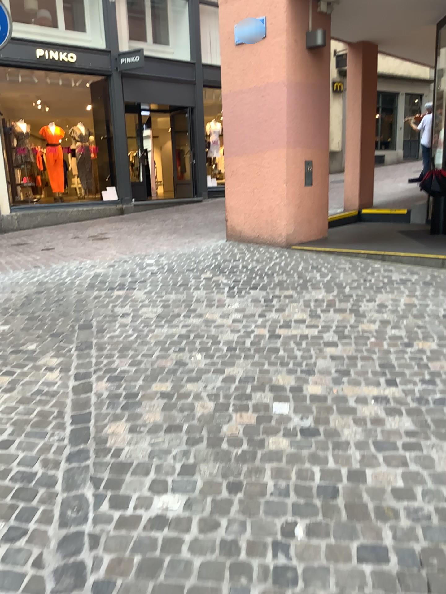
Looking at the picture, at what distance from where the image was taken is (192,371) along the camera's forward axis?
3029 mm

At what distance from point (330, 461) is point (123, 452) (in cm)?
96

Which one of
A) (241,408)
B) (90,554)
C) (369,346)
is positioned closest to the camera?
(90,554)

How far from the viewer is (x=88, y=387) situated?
2.90 meters

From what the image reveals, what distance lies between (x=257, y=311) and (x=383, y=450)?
184cm

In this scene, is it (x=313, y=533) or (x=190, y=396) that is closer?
(x=313, y=533)

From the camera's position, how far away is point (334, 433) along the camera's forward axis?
235cm

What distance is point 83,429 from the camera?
251cm

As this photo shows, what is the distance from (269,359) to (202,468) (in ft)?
3.52

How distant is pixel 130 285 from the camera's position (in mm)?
4723

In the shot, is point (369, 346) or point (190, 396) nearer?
point (190, 396)

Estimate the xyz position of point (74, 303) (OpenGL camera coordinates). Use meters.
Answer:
(-1.29, -0.12, -4.30)

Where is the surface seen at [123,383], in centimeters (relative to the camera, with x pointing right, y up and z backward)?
(-59, -55, -294)

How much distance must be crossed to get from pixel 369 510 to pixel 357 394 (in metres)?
0.84

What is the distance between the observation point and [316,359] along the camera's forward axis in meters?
3.08

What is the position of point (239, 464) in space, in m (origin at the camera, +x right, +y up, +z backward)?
(0.08, -0.77, -2.19)

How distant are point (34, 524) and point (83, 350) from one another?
5.16 feet

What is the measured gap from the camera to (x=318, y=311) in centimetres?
385

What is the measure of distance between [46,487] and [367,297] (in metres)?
2.89

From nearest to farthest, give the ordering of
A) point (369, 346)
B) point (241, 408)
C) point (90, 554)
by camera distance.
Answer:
point (90, 554)
point (241, 408)
point (369, 346)

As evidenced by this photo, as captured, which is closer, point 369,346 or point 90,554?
point 90,554

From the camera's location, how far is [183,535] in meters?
1.82

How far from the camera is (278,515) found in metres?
1.89
